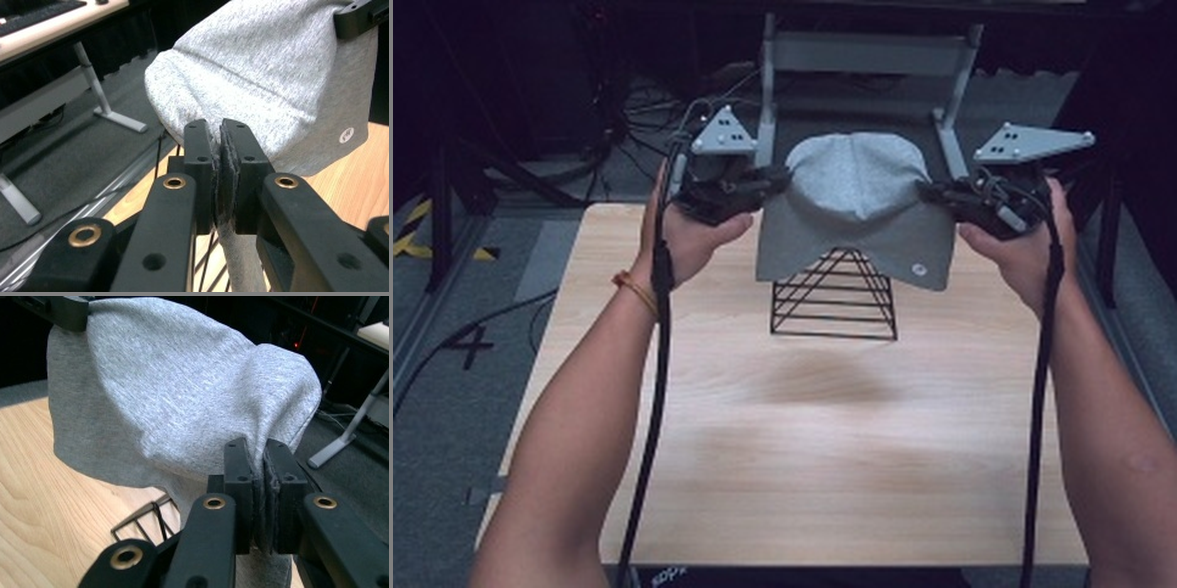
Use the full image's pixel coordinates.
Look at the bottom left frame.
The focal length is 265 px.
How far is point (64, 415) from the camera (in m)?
0.19
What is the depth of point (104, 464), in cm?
18.9
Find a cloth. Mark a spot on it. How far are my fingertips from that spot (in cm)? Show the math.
Where the fingertips would meet: at (252, 457), depth ≈ 11.2 cm
Cloth: at (168, 400), depth ≈ 16.8 cm
Forward = object depth - fingertip depth = 16.8 - 11.2 = 5.6 cm
Right of the fingertips ≈ -4.9 cm
Down from the fingertips ≈ -3.3 cm
Straight-line distance = √(forward² + right² + down²) = √(5.6² + (-4.9)² + (-3.3)²) = 8.1 cm
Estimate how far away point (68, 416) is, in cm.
18.7
